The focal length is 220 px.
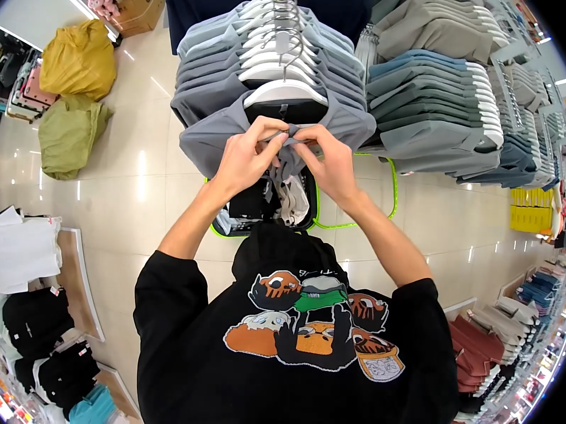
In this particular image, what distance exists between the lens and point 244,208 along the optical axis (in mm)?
1102

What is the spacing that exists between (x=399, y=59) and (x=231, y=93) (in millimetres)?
528

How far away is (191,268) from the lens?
0.39 meters

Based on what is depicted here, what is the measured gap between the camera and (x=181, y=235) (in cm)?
32.7

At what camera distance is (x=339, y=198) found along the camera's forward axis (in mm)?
346

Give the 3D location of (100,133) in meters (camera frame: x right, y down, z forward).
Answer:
(-1.421, -0.630, 1.178)

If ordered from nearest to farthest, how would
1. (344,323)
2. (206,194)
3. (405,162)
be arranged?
1. (344,323)
2. (206,194)
3. (405,162)

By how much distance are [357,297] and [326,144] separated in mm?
299

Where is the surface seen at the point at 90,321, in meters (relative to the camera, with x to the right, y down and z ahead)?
(-1.914, 1.128, 1.328)

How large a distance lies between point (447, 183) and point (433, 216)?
351mm

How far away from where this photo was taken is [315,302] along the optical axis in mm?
337

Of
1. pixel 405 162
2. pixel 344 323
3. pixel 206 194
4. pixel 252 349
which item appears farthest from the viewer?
pixel 405 162

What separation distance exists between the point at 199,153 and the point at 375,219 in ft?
1.30

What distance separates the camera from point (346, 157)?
0.32 m

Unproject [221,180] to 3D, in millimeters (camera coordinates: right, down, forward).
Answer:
(-95, -50, 327)

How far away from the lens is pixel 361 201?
34.7 cm

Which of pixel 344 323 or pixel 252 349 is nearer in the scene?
pixel 252 349

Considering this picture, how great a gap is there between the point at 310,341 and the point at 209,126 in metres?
0.38

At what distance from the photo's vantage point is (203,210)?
0.33m

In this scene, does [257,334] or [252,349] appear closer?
[252,349]

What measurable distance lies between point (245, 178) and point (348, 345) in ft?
0.92

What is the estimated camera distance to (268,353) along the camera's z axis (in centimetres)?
22.8
